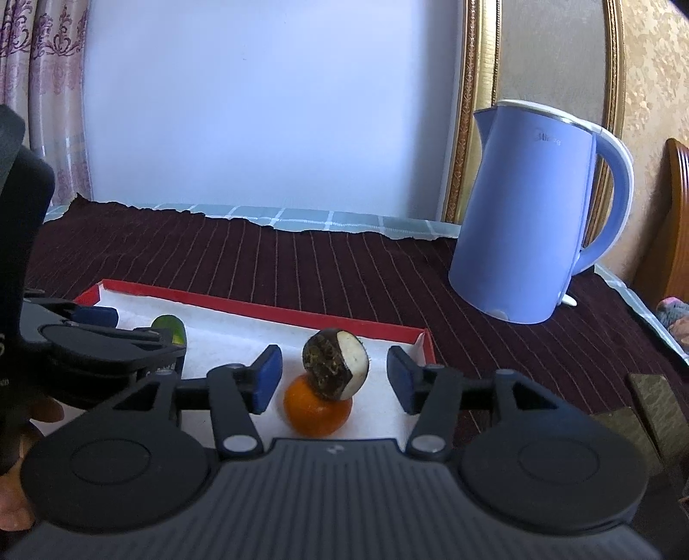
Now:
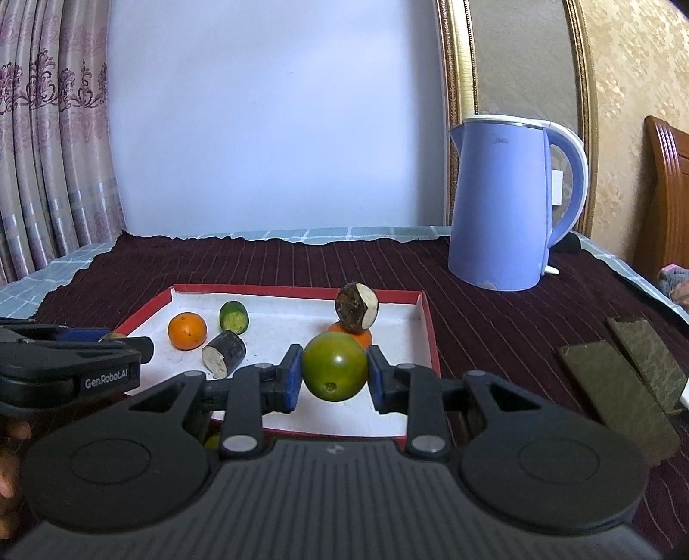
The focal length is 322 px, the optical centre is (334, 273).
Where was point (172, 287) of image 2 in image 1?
[101, 284]
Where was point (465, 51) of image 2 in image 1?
[490, 28]
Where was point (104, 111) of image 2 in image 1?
[79, 60]
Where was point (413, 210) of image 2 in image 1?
[405, 199]
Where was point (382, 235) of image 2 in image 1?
[369, 227]
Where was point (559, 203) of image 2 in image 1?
hidden
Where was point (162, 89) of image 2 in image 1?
[142, 38]
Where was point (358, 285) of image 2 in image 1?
[341, 336]
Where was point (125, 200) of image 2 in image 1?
[92, 157]
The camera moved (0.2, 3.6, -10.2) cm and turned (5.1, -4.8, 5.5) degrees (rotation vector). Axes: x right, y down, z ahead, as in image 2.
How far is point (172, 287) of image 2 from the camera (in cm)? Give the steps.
Same point in image 1: (101, 284)
Lens distortion: too large to triangulate
Depth by eye ≈ 37.4 cm
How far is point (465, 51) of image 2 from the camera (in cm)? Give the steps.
Same point in image 1: (490, 28)
Lens distortion: too large to triangulate
Depth by eye ≈ 55.4 cm
